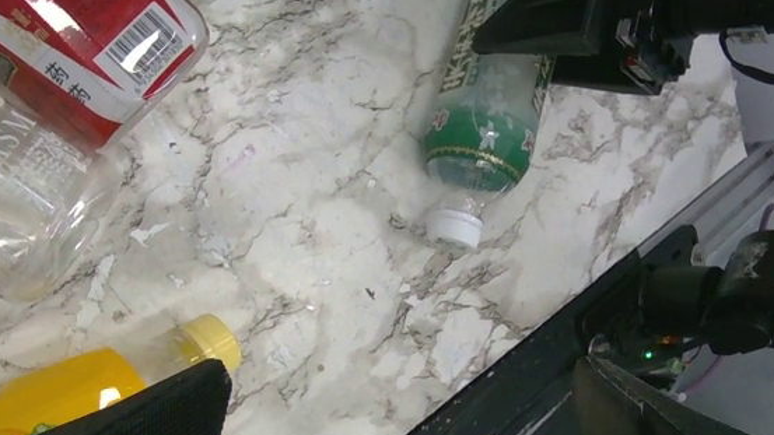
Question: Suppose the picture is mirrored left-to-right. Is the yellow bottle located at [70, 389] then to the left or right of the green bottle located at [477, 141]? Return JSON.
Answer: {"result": "right"}

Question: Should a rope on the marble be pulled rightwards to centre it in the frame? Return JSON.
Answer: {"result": "yes"}

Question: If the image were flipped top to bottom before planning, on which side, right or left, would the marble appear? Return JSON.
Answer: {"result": "left"}

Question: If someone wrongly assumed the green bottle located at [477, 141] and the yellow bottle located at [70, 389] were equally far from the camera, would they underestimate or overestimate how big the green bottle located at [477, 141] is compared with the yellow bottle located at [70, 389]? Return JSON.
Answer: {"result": "underestimate"}

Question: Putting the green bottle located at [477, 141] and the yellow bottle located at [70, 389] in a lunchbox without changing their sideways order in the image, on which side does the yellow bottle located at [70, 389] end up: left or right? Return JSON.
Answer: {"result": "left"}

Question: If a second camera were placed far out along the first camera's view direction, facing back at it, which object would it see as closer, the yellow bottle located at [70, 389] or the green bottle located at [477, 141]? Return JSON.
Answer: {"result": "the green bottle"}

